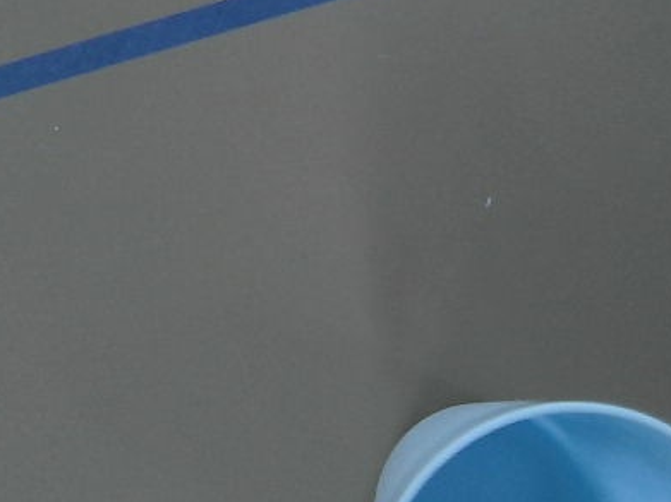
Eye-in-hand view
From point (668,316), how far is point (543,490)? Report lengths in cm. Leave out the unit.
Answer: 6.3
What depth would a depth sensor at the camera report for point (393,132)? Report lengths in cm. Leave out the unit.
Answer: 23.9
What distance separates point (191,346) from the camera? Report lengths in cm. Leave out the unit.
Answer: 23.2
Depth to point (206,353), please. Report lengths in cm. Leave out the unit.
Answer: 23.2
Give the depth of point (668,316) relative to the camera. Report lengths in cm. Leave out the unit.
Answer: 23.7
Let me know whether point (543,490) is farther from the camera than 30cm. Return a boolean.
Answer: false
